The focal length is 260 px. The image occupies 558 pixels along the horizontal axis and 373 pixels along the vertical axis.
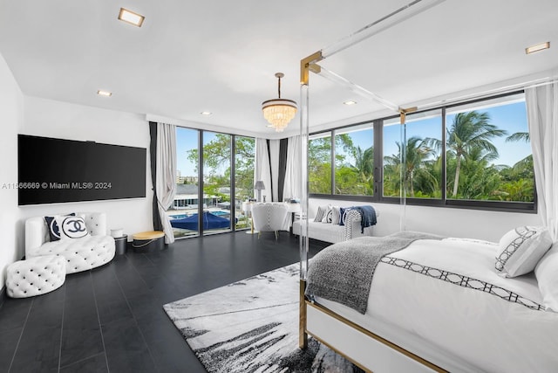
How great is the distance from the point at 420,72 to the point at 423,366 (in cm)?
289

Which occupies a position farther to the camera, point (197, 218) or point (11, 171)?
point (197, 218)

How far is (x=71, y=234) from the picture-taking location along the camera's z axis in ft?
11.9

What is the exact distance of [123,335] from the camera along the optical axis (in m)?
2.03

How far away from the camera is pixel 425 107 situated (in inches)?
129

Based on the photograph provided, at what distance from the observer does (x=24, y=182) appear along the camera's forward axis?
3443mm

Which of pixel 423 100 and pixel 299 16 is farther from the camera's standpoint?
pixel 423 100

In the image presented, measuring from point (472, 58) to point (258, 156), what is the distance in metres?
4.72

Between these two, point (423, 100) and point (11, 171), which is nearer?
point (11, 171)

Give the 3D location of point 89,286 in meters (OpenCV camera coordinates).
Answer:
(-2.17, 1.15, 2.93)

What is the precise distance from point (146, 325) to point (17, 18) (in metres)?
2.63

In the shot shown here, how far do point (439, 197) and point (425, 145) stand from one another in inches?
36.2

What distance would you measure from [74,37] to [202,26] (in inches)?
46.4

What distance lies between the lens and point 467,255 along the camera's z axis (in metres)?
1.63

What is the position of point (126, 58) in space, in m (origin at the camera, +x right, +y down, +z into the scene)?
(-1.56, -1.30, 2.62)

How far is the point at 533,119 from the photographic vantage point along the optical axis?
2920 millimetres

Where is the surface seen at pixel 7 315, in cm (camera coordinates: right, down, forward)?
(-244, 116, 230)

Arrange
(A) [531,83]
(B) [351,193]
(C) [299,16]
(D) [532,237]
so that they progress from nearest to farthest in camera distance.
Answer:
(D) [532,237]
(C) [299,16]
(A) [531,83]
(B) [351,193]

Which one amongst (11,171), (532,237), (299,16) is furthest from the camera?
(11,171)

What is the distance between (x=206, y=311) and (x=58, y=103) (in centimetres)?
399

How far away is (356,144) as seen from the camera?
5312 mm

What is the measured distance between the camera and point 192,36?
2217 mm

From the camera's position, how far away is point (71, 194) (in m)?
3.90
